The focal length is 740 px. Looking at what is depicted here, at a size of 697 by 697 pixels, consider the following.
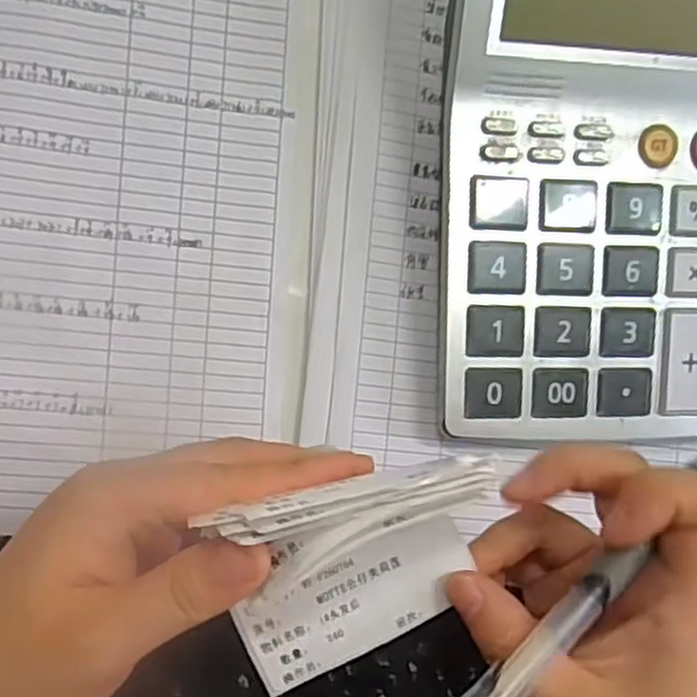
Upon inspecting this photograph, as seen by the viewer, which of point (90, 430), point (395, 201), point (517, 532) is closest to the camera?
point (517, 532)

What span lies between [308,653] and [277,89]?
0.230 m

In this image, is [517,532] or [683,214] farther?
[683,214]

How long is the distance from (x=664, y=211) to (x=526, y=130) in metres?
0.069

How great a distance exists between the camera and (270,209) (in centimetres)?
31.9

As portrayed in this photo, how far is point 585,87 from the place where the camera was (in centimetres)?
30.7

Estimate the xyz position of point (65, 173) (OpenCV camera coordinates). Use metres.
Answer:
(-0.113, -0.069, 0.305)

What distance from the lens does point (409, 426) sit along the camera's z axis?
1.037ft

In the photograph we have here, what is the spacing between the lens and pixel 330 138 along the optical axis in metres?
0.325

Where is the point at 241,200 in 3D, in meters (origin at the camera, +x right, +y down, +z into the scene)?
(-0.045, -0.061, 0.318)

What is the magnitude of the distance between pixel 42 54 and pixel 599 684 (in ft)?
1.001

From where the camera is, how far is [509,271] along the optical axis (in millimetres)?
304

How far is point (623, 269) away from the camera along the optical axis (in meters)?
0.314

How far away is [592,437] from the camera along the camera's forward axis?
313 mm

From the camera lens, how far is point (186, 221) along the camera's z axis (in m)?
0.312

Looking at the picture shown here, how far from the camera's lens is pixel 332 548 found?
0.184m

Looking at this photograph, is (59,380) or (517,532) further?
(59,380)

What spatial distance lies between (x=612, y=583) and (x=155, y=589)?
0.413ft

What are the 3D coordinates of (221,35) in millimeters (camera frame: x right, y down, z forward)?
(-53, -128, 324)

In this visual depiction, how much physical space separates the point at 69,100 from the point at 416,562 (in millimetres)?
229

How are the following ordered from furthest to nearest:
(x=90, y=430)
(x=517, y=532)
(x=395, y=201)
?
(x=395, y=201) → (x=90, y=430) → (x=517, y=532)

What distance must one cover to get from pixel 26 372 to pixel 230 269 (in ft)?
0.300
